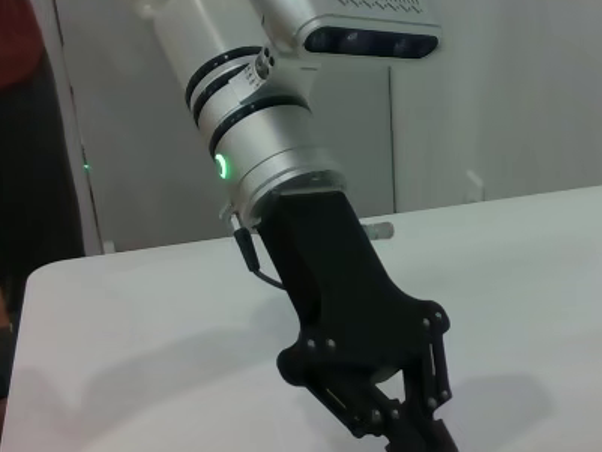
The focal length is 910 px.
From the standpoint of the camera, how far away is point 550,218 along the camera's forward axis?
78.1cm

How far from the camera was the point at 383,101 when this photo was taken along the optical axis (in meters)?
2.039

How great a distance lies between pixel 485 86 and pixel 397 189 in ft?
1.901

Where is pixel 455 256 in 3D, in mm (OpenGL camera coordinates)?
(125, -24, -726)

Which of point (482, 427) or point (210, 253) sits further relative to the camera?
point (210, 253)

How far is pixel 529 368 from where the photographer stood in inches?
22.67

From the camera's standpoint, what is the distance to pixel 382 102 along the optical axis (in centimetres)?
204.1

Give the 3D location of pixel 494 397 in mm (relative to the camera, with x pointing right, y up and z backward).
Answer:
(118, -104, -549)

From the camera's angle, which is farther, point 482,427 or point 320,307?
point 482,427

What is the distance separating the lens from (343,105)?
200.0cm

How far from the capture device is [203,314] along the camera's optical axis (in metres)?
0.669

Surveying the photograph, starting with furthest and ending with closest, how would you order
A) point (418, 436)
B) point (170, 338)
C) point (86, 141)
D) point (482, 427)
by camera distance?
point (86, 141), point (170, 338), point (482, 427), point (418, 436)

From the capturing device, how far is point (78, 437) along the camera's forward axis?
21.55 inches

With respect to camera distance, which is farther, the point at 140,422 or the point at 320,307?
the point at 140,422

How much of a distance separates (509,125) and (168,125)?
0.731 metres

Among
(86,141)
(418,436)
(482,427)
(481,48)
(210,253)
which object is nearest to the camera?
(418,436)

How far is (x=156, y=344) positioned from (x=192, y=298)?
0.064 m

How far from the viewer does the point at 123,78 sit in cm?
184.6

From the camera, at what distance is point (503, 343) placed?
60.4 centimetres

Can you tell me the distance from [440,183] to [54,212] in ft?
2.705

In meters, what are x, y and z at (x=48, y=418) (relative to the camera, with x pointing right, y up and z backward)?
(-0.150, -0.115, -0.567)

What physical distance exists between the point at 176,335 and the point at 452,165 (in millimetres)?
1243

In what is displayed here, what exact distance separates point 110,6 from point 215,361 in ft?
4.294
